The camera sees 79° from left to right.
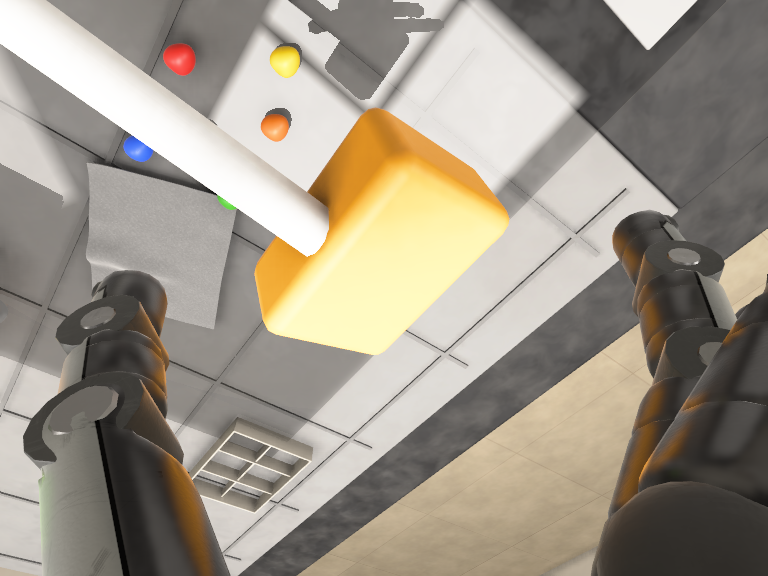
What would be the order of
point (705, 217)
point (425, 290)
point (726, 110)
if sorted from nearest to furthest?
point (425, 290), point (726, 110), point (705, 217)

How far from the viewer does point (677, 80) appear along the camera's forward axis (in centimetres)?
42.6

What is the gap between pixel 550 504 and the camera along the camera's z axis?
7.453ft

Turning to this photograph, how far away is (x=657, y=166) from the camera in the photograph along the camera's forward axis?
0.475 metres

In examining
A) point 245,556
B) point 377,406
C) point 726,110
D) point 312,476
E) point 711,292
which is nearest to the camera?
point 711,292

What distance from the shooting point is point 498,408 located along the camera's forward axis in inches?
27.63

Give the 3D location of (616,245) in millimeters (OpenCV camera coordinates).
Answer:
(64, -12, 128)

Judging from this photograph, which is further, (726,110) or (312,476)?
(312,476)

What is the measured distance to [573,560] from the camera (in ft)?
8.558

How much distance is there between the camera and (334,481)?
78.1 cm

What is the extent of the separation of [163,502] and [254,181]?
12.1 centimetres

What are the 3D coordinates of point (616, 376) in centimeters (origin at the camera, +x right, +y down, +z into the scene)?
(88.0, 33.5, 175.4)

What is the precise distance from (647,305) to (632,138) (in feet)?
1.404

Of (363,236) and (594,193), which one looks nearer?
(363,236)

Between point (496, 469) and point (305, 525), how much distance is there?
1.416m

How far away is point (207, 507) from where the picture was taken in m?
0.812

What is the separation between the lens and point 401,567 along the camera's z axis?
2.603 metres

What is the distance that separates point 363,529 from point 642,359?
1562 millimetres

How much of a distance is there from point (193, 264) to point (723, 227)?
601 mm

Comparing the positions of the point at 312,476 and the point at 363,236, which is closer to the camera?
the point at 363,236

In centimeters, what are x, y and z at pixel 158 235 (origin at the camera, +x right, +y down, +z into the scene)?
(-23.8, -5.5, 48.8)

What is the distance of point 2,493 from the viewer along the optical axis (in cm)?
76.1

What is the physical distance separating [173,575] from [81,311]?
0.080 meters
